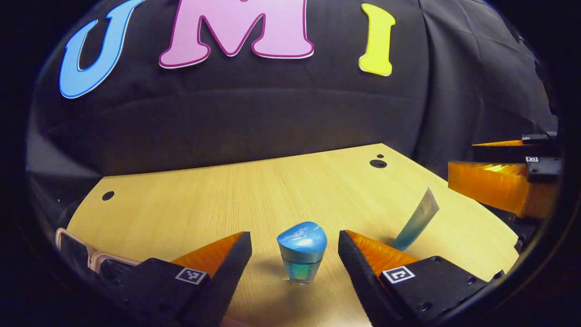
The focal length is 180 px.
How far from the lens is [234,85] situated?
35.1 centimetres

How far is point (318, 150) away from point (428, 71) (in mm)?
572

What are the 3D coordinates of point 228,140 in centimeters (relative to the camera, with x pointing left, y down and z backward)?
(15.9, -6.7, -44.1)

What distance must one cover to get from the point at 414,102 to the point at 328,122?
0.365 meters

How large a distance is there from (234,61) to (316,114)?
0.847 ft

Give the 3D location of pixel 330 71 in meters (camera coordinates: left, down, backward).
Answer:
(-0.100, -0.260, -0.385)

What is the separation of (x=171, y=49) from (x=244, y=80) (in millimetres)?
196

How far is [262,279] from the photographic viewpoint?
20.7 cm

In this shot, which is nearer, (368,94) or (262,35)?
(262,35)

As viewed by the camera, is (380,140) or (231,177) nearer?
(231,177)

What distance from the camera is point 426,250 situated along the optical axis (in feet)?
0.755

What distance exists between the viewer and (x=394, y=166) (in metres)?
0.485

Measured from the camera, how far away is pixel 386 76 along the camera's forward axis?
43.1 cm

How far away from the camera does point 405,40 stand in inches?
14.27

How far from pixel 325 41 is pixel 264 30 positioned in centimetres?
14.7

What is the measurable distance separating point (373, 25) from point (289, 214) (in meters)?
0.596

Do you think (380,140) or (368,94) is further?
(380,140)

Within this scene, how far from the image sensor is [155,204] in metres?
0.324

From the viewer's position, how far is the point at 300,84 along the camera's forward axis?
39.0 centimetres

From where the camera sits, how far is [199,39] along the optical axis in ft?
0.829

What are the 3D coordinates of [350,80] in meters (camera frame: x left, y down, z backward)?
(-0.162, -0.250, -0.414)
